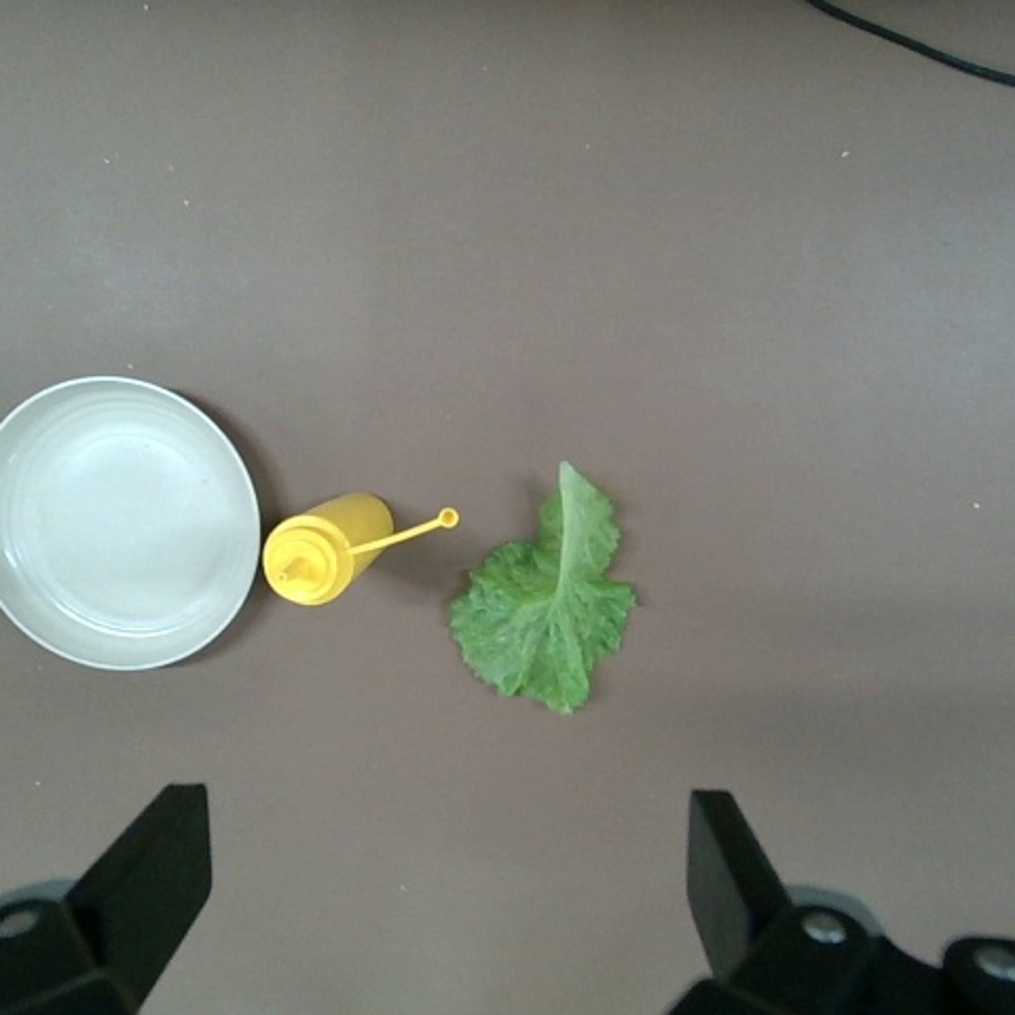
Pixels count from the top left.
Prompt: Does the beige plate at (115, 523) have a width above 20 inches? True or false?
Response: False

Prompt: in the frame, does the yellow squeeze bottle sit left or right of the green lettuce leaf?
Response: Left

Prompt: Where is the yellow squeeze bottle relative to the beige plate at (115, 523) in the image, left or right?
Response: Right

